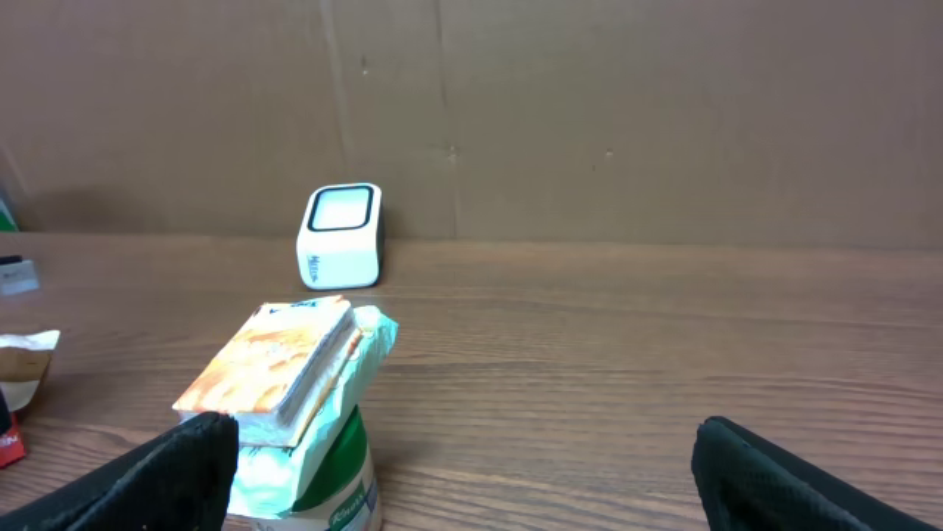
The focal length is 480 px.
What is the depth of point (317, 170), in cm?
65.8
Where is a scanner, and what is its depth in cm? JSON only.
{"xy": [342, 233], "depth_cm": 52.9}
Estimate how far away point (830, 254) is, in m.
0.533
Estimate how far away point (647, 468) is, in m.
0.297
